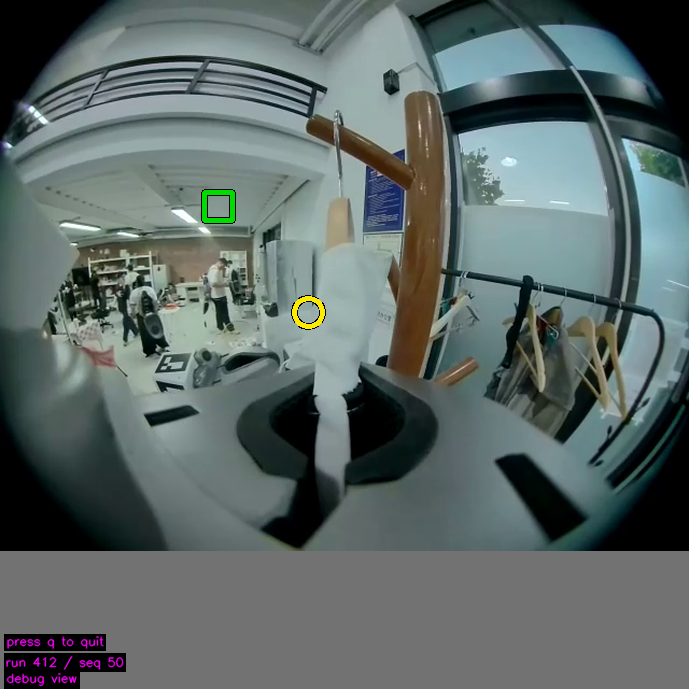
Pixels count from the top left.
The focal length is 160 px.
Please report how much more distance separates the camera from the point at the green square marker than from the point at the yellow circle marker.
4.1 feet
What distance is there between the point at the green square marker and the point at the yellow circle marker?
10.9 feet
